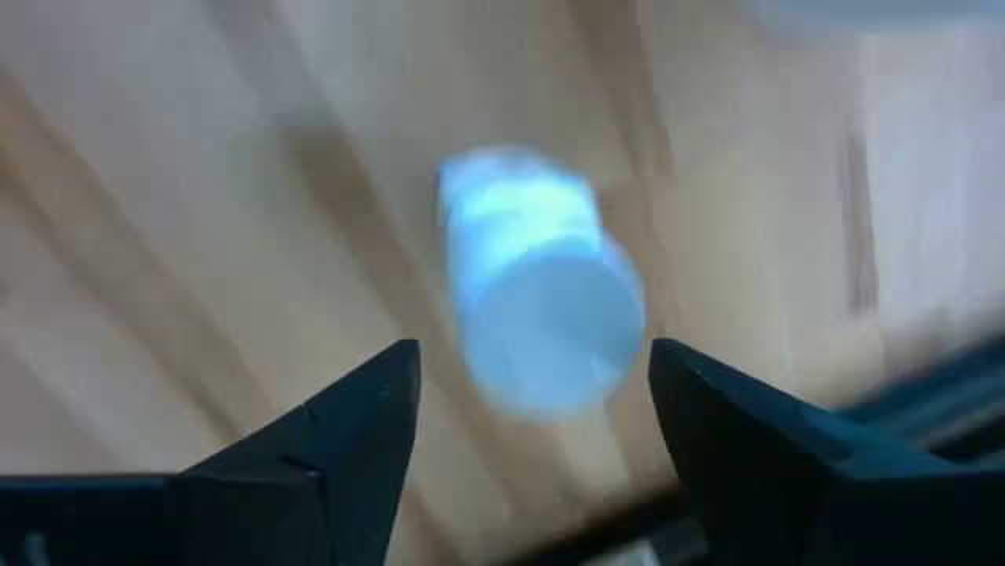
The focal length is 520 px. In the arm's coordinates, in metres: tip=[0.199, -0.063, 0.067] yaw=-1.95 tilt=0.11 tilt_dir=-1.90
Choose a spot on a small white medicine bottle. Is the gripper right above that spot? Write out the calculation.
Small white medicine bottle: pixel (542, 307)
Spot straight below the gripper: (552, 371)
Error right in the image ≈ -0.005 m
Error up in the image ≈ 0.020 m
Image right, in the arm's axes = (cos(yaw), sin(yaw)) = (cos(-1.95), sin(-1.95)) = (-0.370, -0.929)
Image up, in the arm's axes = (-sin(yaw), cos(yaw)) = (0.929, -0.370)
Move = error right × image right + error up × image up = -0.005 × (-0.370, -0.929) + 0.020 × (0.929, -0.370) = (0.020, -0.003) m
New position = tip + move = (0.199, -0.063) + (0.020, -0.003) = (0.219, -0.066) m
Length of the move = √(0.020² + (-0.003)²) = 0.02022 m
Lined up (within 0.02 m)? 0.02022 ≥ 0.02, so no
